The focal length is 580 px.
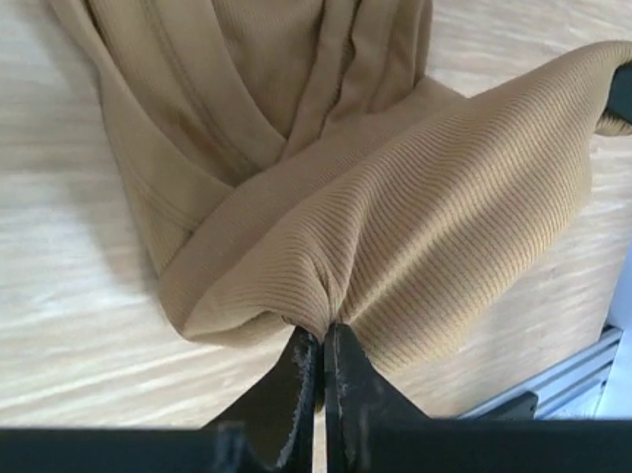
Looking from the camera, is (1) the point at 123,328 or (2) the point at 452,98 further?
(2) the point at 452,98

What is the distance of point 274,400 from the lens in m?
0.089

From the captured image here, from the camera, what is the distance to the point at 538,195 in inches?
6.43

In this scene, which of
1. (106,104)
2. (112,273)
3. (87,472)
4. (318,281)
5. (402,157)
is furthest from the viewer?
(112,273)

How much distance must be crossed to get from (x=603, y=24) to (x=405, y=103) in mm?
233

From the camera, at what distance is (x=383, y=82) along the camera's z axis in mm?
282

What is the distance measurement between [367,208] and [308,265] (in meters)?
0.025

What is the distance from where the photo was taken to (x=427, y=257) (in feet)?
0.502

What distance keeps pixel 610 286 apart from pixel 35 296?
575mm

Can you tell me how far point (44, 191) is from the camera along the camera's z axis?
0.674 ft

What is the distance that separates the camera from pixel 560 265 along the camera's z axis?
505 millimetres

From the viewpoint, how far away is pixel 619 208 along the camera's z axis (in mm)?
553

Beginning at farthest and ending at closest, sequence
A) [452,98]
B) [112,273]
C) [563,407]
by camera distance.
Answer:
[563,407] → [452,98] → [112,273]

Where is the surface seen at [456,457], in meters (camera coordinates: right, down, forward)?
(0.008, 0.013, 0.032)

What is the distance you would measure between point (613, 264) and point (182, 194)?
515mm

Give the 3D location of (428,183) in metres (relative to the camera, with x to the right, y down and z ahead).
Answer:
(0.031, -0.014, 0.157)

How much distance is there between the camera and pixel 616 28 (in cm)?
43.4

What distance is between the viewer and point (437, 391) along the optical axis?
43.6 cm

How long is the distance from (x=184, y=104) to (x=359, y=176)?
0.093m

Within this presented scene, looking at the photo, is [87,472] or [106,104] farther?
[106,104]

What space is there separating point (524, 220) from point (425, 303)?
1.51 inches

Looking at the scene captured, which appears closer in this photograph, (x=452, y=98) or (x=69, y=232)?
(x=69, y=232)

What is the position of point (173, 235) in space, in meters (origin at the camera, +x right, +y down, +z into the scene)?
(-0.057, 0.000, 0.234)
